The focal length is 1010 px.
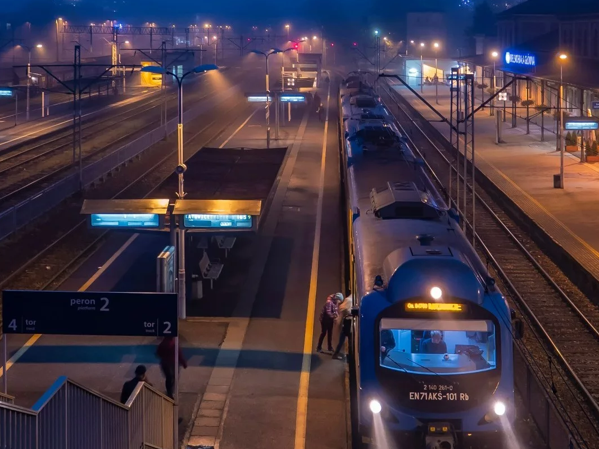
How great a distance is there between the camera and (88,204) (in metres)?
20.8

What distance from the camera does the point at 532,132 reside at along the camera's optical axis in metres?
67.5

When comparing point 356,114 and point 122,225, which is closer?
point 122,225

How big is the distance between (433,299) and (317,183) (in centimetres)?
2923

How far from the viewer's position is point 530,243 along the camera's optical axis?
3284cm

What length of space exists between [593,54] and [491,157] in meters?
19.1

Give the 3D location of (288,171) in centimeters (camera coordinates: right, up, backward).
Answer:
(-51, 248, -4710)

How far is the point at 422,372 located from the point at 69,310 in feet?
16.8

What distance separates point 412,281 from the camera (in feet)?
48.3

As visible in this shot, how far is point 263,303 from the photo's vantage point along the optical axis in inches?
930

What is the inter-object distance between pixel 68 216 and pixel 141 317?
22706 mm

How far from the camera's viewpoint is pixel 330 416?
16385 millimetres

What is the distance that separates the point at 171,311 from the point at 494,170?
1399 inches

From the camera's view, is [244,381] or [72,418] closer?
[72,418]

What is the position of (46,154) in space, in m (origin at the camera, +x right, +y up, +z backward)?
(-13.53, 3.77, -54.37)

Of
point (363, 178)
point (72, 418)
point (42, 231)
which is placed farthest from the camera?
point (42, 231)

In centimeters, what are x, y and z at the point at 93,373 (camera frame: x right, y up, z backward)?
(-375, -269, -1874)

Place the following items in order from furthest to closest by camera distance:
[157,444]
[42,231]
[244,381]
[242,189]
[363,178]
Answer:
[42,231], [242,189], [363,178], [244,381], [157,444]

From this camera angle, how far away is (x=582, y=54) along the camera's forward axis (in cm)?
7021

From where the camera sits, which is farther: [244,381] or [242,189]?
[242,189]

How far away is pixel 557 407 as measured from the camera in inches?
674

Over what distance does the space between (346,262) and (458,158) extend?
82.6 feet

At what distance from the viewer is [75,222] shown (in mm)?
35286
